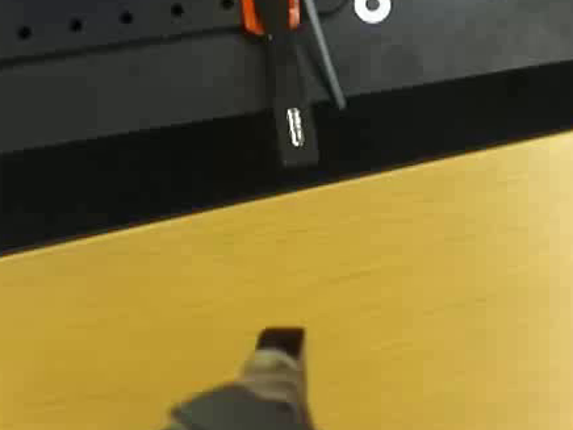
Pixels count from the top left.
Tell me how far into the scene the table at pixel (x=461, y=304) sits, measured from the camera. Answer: 506 mm
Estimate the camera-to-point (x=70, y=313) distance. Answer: 508 mm
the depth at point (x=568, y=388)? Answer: 513 mm
